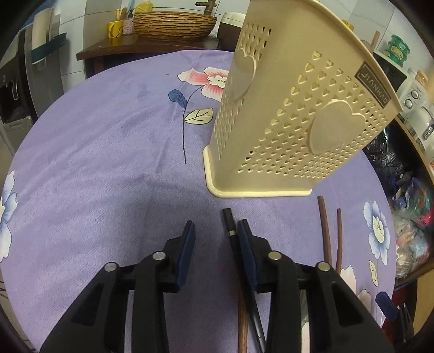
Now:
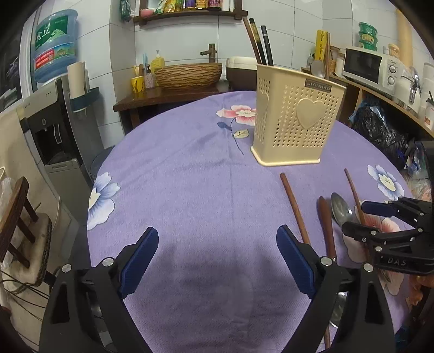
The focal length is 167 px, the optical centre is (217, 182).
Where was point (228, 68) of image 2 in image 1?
[222, 24]
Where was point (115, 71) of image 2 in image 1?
[90, 14]
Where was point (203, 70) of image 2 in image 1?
[189, 20]
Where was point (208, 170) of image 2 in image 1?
[113, 194]
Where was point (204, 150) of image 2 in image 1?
[125, 144]
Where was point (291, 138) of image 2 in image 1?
[280, 162]
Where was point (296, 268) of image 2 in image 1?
on the gripper
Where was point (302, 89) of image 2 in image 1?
[347, 79]
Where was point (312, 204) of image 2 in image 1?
hidden
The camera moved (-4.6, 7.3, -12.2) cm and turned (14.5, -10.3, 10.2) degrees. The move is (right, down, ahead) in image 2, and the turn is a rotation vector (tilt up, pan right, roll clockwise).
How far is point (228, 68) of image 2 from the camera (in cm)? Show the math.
In image 1: (222, 24)
Lens distortion: too large to triangulate
Depth ≈ 67.4 cm
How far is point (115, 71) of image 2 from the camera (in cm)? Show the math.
In image 1: (90, 14)
Lens distortion: too large to triangulate
Depth ≈ 62.4 cm
